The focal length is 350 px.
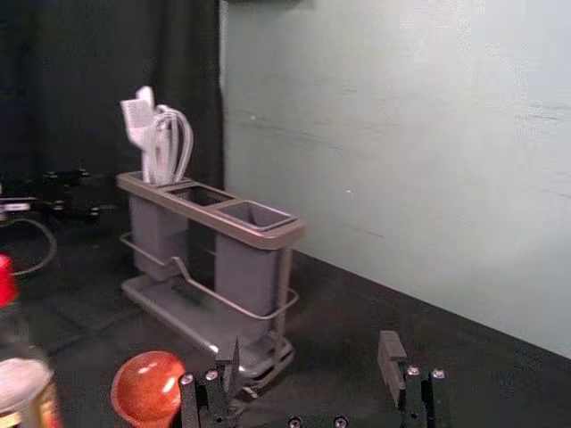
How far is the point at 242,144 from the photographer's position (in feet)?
3.52

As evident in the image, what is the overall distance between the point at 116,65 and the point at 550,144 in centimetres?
96.2

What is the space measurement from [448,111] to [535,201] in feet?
0.79

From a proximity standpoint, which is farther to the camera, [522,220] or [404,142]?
[404,142]

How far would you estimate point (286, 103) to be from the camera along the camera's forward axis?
3.077 feet

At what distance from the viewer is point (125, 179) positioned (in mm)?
400

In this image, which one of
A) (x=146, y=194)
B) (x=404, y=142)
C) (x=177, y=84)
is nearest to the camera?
(x=146, y=194)

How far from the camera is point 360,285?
537 millimetres

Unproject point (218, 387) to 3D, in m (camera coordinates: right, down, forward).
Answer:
(-0.024, 0.062, 0.126)

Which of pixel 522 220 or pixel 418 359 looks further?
pixel 522 220

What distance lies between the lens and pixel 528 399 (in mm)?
359

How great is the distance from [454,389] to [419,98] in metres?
0.58

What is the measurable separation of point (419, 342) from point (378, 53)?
24.13 inches

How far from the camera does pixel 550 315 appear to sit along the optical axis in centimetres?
70.2

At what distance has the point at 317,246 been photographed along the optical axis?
101.2 centimetres

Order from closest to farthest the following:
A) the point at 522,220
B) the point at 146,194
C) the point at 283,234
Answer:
the point at 283,234 < the point at 146,194 < the point at 522,220

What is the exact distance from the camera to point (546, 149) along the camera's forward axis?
63.1 centimetres

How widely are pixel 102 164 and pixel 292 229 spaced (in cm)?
80.4

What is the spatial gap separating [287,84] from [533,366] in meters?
0.79

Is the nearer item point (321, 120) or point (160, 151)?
point (160, 151)

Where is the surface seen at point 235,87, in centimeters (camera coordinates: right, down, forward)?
(-14.6, -37.3, 102.7)

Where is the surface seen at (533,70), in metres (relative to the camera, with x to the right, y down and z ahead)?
(0.437, -0.254, 0.614)

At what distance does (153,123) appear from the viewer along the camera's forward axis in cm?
38.4
